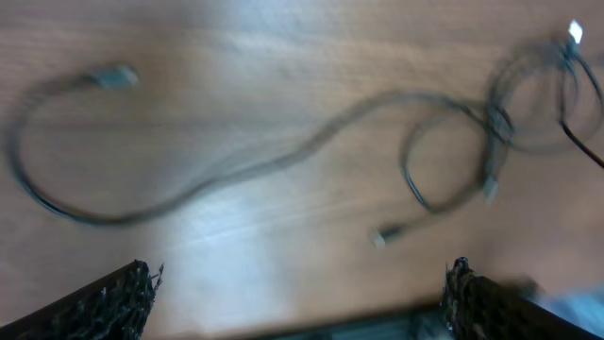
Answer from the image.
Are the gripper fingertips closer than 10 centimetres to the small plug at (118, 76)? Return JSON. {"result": false}
